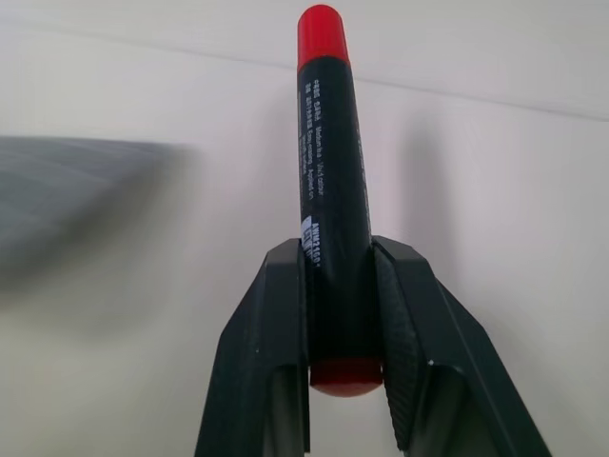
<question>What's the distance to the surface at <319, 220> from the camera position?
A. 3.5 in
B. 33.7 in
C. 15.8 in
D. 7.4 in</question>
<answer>A</answer>
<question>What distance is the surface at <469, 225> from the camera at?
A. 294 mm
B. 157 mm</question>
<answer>B</answer>
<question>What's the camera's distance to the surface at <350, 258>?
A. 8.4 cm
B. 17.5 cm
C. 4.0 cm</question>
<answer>A</answer>
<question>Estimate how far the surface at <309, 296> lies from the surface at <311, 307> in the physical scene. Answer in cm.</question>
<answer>0.3 cm</answer>
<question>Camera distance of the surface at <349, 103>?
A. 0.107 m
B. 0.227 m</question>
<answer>A</answer>
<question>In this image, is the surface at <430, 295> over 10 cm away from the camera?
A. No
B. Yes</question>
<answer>A</answer>
